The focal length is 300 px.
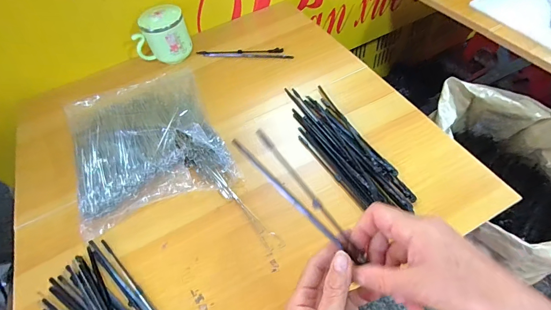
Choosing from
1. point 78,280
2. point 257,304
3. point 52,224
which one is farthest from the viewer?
point 52,224

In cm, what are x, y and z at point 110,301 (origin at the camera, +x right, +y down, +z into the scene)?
(-18.8, 16.7, 34.5)

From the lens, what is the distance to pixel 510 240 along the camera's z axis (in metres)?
0.440

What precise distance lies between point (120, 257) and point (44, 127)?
0.284m

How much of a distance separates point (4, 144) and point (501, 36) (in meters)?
1.019

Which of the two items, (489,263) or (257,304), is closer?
(489,263)

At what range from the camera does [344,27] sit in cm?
82.1

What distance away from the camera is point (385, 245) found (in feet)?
0.892

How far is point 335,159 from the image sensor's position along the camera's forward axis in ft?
1.370

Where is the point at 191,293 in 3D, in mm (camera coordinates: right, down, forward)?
(-96, 158, 345)

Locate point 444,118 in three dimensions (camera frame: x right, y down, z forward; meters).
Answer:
(0.321, -0.070, 0.576)

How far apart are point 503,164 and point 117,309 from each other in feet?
2.453

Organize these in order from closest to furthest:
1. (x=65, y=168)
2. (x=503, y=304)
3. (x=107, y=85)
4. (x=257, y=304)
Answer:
(x=503, y=304) < (x=257, y=304) < (x=65, y=168) < (x=107, y=85)

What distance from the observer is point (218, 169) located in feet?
1.405

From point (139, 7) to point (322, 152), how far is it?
569mm

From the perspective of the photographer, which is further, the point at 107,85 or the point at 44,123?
the point at 107,85

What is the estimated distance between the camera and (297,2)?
70.2 centimetres

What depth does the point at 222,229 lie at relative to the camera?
0.386m

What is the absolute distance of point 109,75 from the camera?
1.929ft

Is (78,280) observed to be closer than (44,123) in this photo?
Yes

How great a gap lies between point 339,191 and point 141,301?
0.886ft

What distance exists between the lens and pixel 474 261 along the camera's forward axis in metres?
0.210

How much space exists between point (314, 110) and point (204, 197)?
214 mm
